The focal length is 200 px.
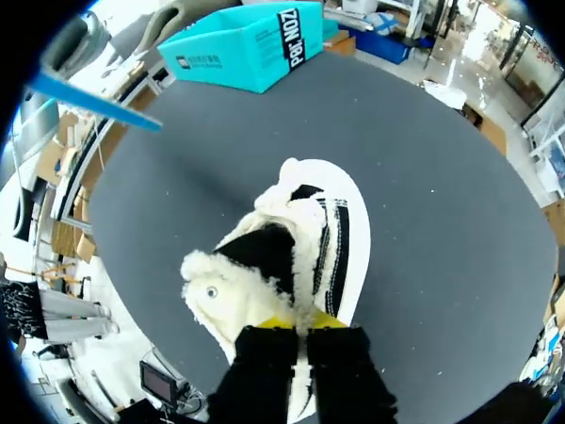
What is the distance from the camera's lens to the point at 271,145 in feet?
0.920

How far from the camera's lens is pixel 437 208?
0.684ft

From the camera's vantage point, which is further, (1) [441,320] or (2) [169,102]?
(2) [169,102]

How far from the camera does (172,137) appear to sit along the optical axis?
341mm

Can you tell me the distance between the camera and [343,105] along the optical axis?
11.25 inches

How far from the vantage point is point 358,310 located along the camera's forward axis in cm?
19.3

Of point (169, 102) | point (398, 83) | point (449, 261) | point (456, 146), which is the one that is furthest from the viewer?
point (169, 102)

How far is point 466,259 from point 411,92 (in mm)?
323

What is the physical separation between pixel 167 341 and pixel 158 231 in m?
0.177

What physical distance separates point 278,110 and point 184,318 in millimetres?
351

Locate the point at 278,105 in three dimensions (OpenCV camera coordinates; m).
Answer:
(-0.011, -0.186, 0.308)

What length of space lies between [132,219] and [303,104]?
37.4 centimetres

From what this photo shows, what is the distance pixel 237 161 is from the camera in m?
0.283

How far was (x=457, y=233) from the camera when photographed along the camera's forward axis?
192 mm

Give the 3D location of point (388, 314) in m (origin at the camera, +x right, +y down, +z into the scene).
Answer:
(0.122, 0.117, 0.183)

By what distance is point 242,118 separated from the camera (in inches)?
12.29

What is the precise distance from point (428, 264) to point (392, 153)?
162 millimetres

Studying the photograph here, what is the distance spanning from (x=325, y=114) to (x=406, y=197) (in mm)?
176

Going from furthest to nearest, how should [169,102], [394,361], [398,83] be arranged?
[169,102], [398,83], [394,361]

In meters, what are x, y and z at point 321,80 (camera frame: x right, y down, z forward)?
(0.068, -0.256, 0.316)

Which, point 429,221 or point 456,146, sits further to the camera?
point 456,146

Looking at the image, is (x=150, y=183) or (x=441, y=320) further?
(x=150, y=183)

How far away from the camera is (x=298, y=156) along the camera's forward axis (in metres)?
0.266
